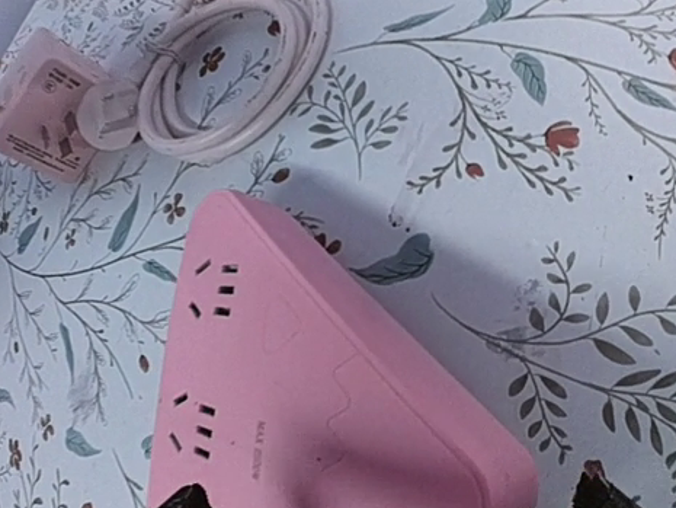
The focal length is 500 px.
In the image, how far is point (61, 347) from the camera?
23.3cm

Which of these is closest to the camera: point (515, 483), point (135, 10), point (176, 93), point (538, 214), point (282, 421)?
point (515, 483)

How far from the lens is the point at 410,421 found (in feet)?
0.312

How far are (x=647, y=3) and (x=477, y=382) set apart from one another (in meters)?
0.146

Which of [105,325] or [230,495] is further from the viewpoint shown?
[105,325]

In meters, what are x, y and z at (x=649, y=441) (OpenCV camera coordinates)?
(0.083, 0.051, 0.108)

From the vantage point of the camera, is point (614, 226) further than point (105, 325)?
No

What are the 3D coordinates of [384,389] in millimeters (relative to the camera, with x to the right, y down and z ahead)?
(10, 28, 101)

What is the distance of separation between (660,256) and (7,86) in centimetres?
31.4

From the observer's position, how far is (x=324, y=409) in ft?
0.358

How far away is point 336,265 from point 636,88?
112 millimetres

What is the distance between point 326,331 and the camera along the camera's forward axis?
115 mm

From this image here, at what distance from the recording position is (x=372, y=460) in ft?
0.321

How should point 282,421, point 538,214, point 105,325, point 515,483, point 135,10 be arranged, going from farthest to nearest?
point 135,10, point 105,325, point 538,214, point 282,421, point 515,483

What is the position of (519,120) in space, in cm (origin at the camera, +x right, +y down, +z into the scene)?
(5.9, -4.4, 15.0)

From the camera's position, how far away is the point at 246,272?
13.9 centimetres

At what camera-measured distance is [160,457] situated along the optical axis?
144 millimetres

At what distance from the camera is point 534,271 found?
0.136 meters

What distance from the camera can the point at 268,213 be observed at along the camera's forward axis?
155 mm

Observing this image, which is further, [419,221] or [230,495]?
[419,221]

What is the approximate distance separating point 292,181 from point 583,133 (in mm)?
105

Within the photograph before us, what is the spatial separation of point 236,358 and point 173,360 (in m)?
0.032

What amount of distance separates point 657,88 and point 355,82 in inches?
4.39
